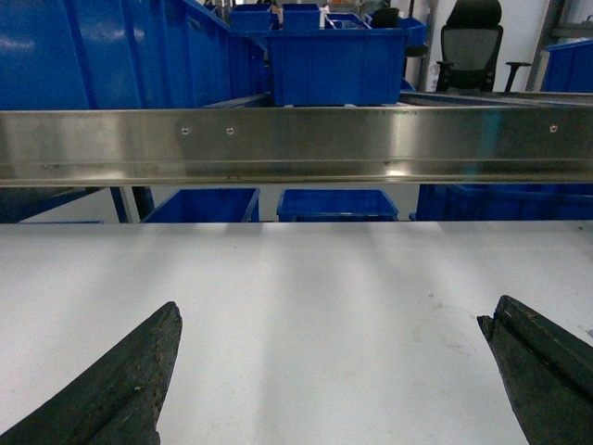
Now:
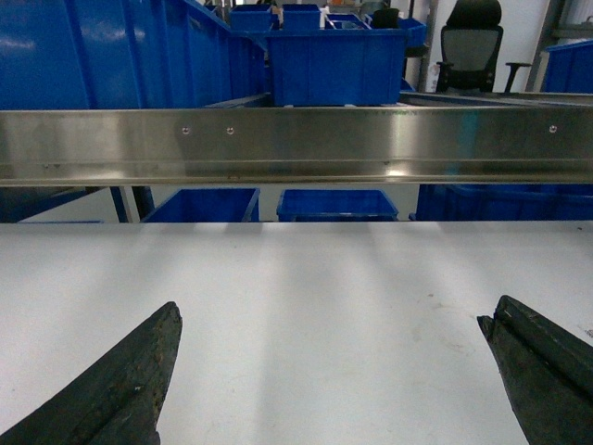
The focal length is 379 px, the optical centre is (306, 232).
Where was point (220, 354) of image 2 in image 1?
[220, 355]
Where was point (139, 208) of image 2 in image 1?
[139, 208]
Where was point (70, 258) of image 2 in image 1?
[70, 258]
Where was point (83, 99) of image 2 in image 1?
[83, 99]
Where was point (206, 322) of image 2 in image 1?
[206, 322]
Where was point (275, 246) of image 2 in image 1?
[275, 246]
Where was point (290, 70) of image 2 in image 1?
[290, 70]
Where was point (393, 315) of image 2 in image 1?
[393, 316]
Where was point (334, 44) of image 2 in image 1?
[334, 44]
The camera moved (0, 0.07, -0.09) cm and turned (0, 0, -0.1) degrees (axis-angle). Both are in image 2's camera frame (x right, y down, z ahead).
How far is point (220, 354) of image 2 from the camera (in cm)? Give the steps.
Same point in image 1: (220, 355)
Lens distortion: small
Corrected for the turn = (220, 355) rotated by (0, 0, 0.1) degrees = (220, 355)
Parallax in y = 355 − 354 = 1 px, too small to triangulate
Estimated depth ≈ 35.7 cm
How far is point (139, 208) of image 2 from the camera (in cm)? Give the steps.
Same point in image 1: (139, 208)
Lens distortion: small
Corrected for the turn = (139, 208) rotated by (0, 0, 0.1) degrees = (139, 208)
Parallax in x = 139 − 139 = 0 px, too small to triangulate
Estimated depth ≈ 131.9 cm
